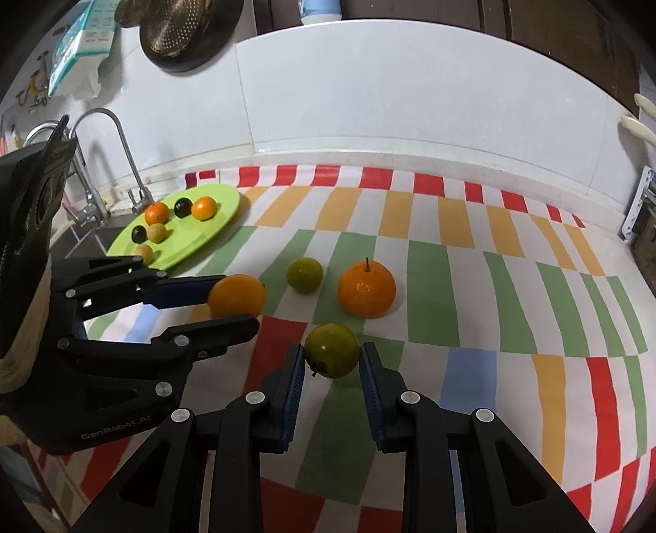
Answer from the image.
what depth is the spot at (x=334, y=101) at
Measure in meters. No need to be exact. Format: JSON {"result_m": 0.29}
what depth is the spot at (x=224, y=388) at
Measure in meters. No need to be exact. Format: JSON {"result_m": 0.15}
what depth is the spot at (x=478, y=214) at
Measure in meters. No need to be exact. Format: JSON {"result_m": 0.27}
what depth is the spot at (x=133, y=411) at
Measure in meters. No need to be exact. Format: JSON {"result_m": 0.06}
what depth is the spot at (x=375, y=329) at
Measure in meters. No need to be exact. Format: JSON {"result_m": 0.18}
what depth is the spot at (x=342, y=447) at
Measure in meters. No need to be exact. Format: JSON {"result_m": 0.12}
